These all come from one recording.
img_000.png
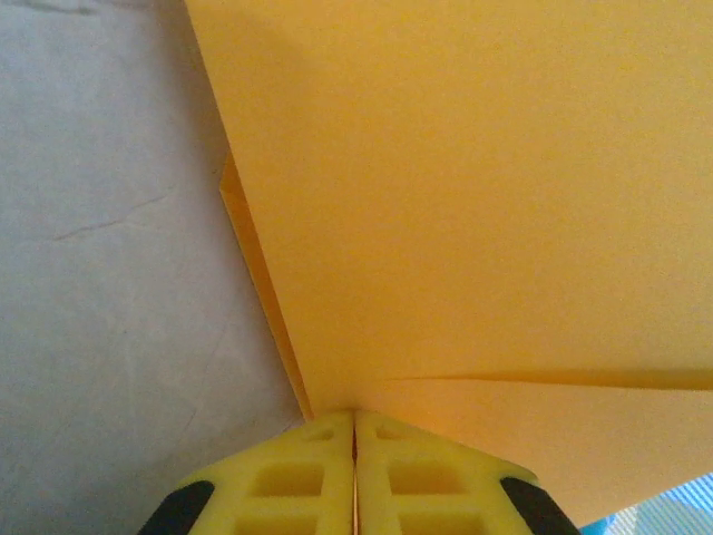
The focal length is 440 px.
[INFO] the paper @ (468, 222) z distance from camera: 8.1 cm.
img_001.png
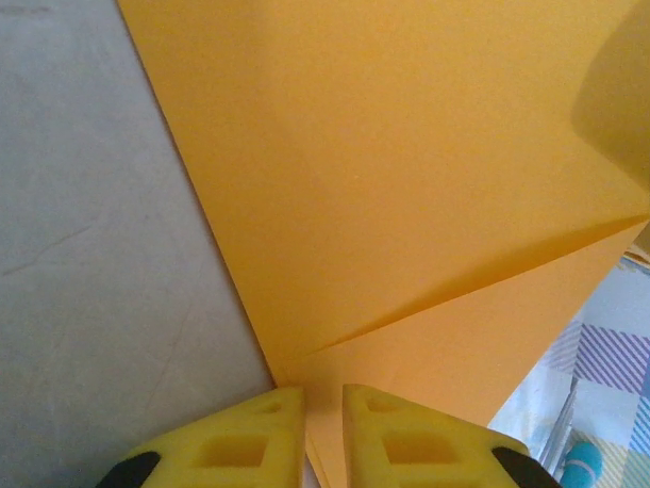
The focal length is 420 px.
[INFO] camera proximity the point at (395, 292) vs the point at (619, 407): The point at (395, 292).
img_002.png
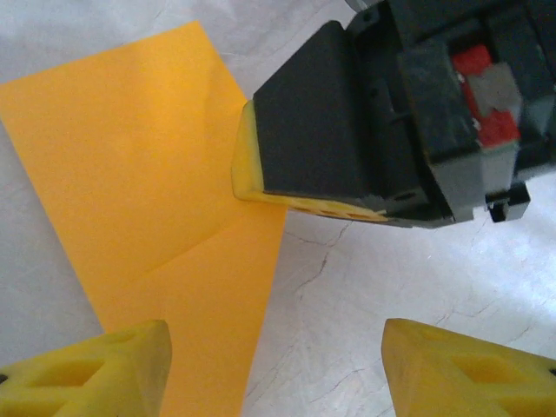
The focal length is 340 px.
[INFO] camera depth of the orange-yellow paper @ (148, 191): 15.6 cm.
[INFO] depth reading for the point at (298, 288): 17.8 cm.
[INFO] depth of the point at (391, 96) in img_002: 9.9 cm.
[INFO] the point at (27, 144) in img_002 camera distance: 15.2 cm.
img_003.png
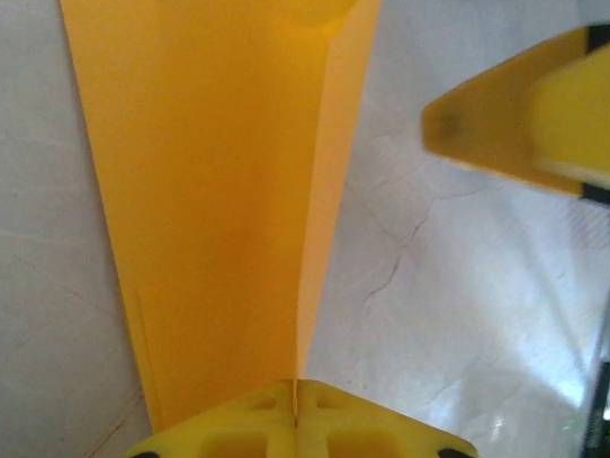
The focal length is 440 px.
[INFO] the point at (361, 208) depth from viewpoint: 15.3 cm.
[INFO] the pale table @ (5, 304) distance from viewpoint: 7.3 cm.
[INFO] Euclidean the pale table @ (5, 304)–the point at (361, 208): 10.8 cm.
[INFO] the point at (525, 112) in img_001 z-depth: 11.2 cm.
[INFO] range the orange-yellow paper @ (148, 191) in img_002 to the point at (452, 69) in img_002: 13.2 cm.
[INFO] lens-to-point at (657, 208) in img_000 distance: 7.9 cm.
